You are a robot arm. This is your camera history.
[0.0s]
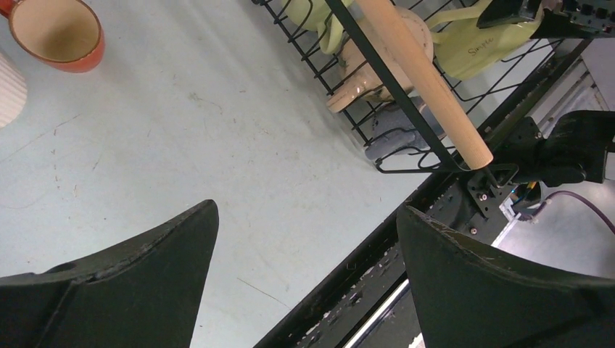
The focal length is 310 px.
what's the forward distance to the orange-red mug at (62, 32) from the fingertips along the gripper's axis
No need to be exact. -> About 217 millimetres.
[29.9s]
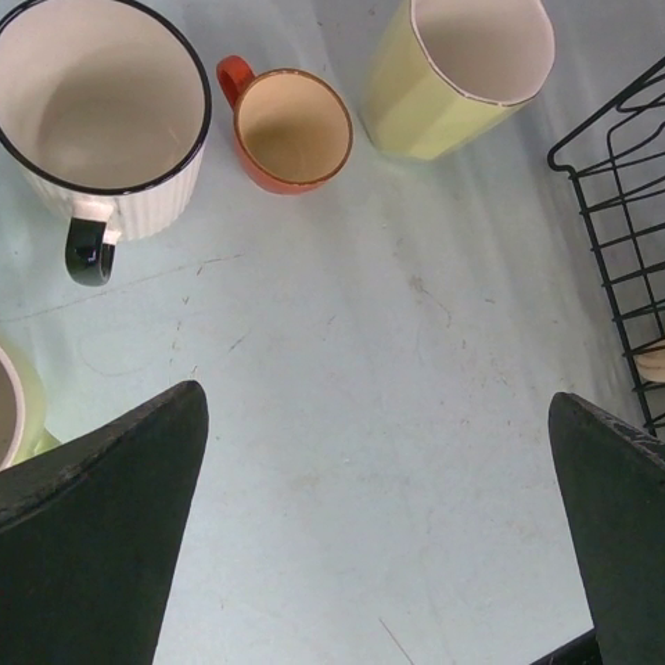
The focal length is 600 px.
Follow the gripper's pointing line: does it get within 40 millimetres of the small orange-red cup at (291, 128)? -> No.
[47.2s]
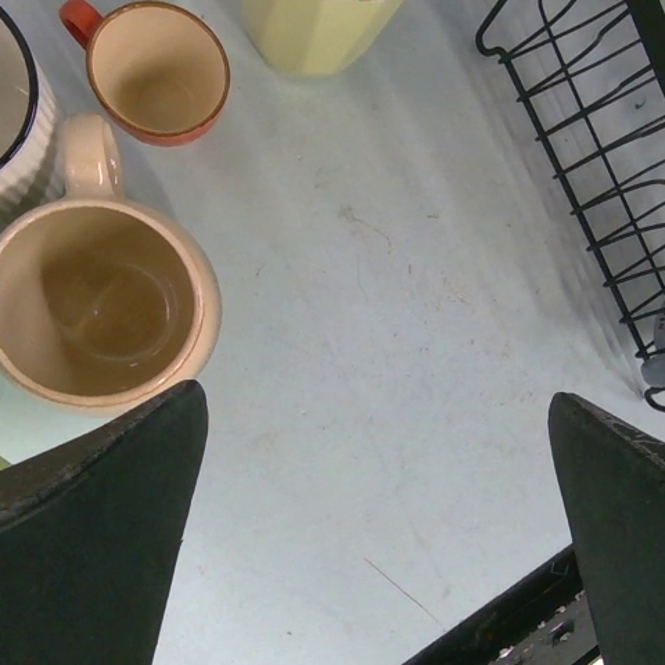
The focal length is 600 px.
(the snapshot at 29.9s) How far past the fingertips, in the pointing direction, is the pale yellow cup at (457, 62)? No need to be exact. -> About 264 millimetres.
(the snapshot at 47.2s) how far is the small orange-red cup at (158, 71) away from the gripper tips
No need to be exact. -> About 260 millimetres.
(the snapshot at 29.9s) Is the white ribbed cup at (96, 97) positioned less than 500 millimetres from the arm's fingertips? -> Yes.
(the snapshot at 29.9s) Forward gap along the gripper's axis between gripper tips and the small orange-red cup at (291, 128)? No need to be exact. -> About 236 millimetres.
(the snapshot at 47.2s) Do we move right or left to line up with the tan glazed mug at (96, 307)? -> Left.
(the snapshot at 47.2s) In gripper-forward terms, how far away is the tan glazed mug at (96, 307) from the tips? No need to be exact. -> About 132 millimetres.
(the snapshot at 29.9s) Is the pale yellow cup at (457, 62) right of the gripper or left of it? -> Right.
